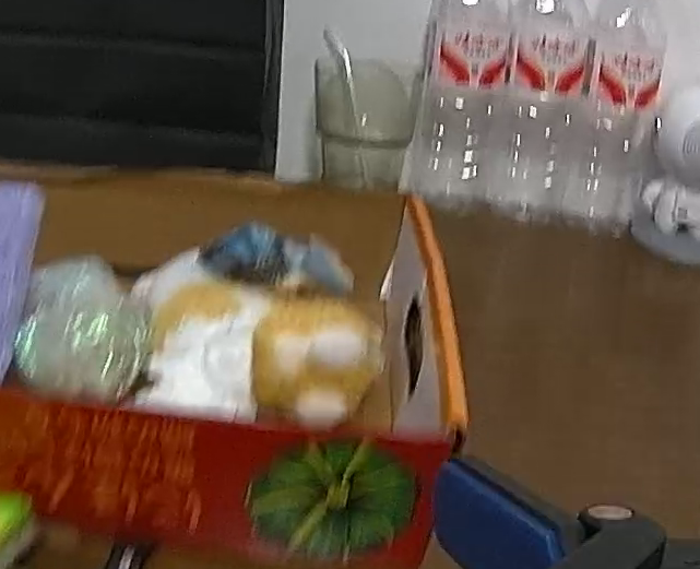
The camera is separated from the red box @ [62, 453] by 271 mm.
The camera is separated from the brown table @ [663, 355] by 488 mm.
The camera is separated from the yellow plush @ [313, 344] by 356 mm.
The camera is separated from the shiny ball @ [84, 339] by 343 mm.
